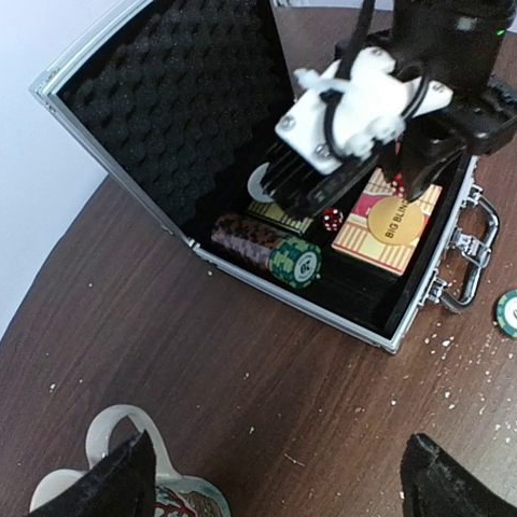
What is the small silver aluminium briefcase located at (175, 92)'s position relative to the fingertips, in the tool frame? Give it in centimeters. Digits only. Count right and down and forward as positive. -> [-7.9, -10.8, 21.7]
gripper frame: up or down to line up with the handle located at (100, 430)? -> down
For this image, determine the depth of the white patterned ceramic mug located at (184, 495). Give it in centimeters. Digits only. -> 21.5
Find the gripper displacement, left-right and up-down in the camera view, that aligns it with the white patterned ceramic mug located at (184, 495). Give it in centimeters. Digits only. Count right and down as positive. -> [-6.5, 14.6]
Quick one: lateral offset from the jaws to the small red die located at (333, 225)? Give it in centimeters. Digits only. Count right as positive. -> 4.9
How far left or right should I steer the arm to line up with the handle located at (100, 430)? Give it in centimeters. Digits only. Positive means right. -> -10.8
